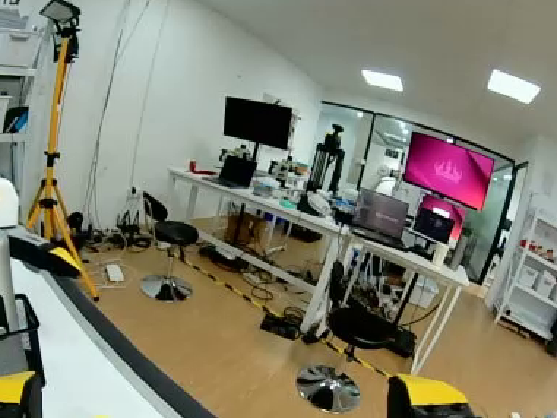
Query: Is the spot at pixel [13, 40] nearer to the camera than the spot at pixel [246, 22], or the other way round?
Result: spot at pixel [13, 40]
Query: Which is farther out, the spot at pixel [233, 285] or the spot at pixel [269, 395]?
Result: spot at pixel [233, 285]
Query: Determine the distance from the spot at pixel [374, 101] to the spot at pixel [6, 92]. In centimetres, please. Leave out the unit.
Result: 564
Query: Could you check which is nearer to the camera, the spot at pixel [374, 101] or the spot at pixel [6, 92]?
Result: spot at pixel [6, 92]
